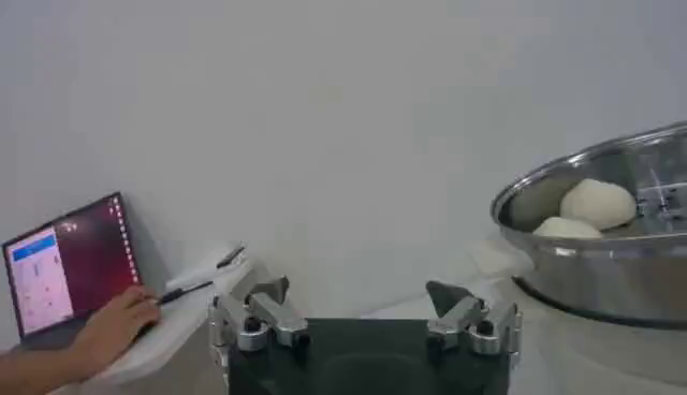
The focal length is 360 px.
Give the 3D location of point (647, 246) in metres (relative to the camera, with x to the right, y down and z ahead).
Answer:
(0.205, 0.032, 0.234)

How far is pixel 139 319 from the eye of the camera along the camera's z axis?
1.783 ft

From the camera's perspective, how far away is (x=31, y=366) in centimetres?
46.6

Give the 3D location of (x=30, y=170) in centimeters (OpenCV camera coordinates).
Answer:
(-73.4, -6.5, 83.1)

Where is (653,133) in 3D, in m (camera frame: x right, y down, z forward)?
(0.374, -0.077, 0.421)

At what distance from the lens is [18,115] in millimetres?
804

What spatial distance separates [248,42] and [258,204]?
322mm

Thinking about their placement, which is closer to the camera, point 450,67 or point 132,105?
point 450,67

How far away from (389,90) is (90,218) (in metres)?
0.72

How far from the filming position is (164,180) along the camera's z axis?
2.550ft

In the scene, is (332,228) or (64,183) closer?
(332,228)

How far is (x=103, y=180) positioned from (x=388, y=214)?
64.7 cm

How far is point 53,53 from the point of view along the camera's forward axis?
75.5 centimetres

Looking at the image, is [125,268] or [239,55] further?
[125,268]

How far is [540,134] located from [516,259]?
0.40 m

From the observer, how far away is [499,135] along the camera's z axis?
645 mm

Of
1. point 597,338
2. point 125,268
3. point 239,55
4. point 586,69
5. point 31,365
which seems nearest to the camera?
point 597,338

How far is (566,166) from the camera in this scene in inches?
18.06

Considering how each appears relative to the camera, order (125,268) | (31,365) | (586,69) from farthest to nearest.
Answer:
(125,268) > (586,69) > (31,365)

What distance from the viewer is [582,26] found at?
1.910 feet

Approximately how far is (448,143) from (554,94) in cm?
19.5

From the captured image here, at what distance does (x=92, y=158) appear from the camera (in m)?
0.80

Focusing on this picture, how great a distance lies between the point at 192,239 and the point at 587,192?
74.2cm
